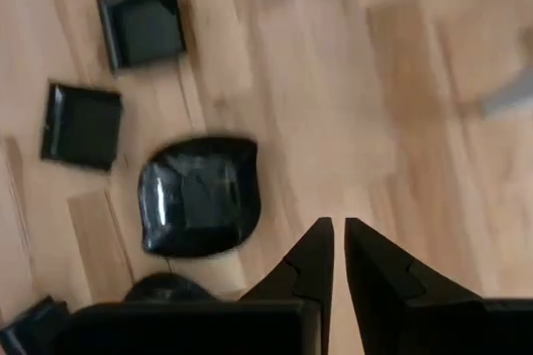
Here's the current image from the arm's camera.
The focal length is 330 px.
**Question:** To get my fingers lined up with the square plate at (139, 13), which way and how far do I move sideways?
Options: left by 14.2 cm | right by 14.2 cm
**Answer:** left by 14.2 cm

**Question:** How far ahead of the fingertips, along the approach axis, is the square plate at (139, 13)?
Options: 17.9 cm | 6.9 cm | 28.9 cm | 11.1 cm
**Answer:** 17.9 cm

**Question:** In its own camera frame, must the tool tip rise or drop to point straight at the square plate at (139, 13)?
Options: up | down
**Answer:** up

